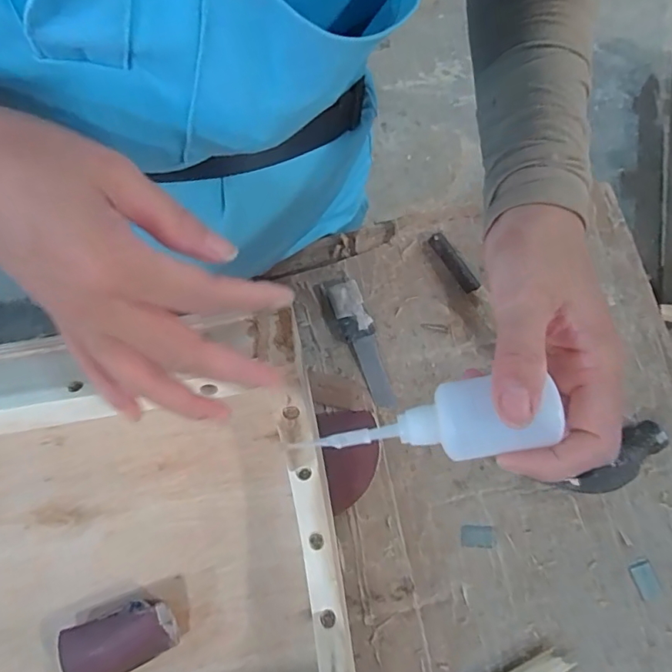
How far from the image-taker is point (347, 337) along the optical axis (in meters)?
0.406

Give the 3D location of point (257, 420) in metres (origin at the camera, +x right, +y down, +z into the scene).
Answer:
(-0.053, 0.058, 0.344)

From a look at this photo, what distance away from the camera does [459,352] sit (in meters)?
0.410

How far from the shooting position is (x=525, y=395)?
191 mm

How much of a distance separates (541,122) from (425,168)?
1.200 meters

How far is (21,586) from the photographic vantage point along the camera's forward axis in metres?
0.365

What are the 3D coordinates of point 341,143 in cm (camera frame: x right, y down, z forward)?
(0.4, -13.4, 34.9)

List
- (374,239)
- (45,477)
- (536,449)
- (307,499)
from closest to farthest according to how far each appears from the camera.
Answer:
(536,449), (307,499), (45,477), (374,239)

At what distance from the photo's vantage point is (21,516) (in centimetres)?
36.0

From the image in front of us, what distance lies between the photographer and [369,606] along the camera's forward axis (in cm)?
36.7

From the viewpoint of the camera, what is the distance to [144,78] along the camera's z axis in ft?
0.635

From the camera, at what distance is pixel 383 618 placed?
366 millimetres

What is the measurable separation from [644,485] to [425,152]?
1.183 meters

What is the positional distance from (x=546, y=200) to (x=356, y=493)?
24.5 cm

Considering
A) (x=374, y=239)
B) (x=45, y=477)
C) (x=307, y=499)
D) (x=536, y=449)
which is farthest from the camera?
(x=374, y=239)

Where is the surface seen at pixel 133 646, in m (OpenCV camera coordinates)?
(-0.136, 0.210, 0.339)

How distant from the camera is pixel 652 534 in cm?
37.2

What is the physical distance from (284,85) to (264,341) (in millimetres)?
134

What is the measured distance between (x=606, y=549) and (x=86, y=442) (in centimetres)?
38.4

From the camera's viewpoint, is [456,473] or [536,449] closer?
[536,449]

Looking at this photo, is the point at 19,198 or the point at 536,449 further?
the point at 536,449

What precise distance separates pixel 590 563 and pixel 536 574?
1.63 inches
